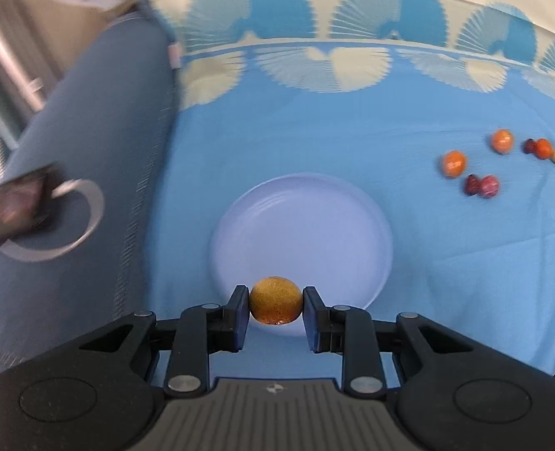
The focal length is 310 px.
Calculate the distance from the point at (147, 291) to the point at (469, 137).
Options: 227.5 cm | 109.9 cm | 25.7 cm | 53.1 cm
53.1 cm
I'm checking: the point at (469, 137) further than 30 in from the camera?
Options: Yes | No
No
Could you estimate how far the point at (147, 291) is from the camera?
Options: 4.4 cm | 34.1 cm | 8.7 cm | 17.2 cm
34.1 cm
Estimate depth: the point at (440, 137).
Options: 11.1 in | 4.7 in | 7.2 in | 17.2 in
17.2 in
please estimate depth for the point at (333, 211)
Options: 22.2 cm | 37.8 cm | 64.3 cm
37.8 cm
